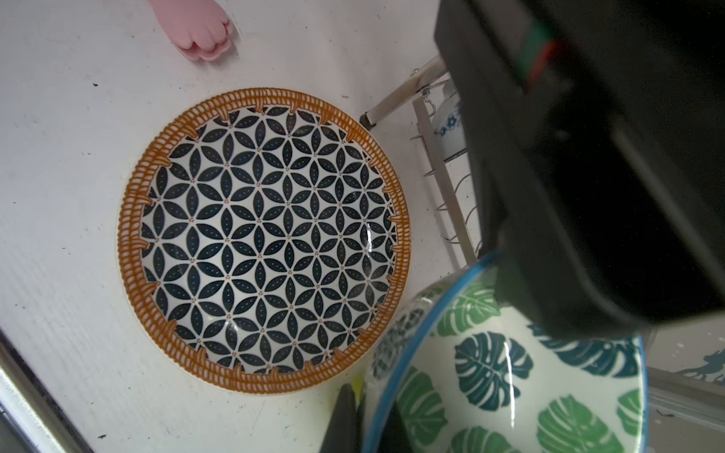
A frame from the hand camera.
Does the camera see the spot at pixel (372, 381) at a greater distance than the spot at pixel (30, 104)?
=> No
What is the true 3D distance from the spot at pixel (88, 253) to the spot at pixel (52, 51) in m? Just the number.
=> 0.122
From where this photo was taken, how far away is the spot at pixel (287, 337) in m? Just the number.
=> 0.225
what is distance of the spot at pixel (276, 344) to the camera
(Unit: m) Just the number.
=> 0.219
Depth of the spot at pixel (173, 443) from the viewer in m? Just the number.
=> 0.208
